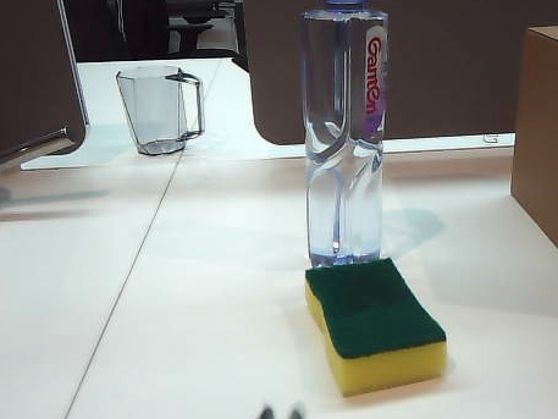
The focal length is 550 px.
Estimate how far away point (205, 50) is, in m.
3.221
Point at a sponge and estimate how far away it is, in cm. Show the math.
Position in the image: (385, 341)
Opposite edges: (324, 333), (426, 312)
Size in the image = sqrt((426 - 324)**2 + (333 - 312)**2) = 104 px
Real size ~ 7.0 cm
Depth = focal length * real size / size in the image = 550 * 7.0 / 104 = 37.0 cm
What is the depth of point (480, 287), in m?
0.446
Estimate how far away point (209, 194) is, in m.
0.625
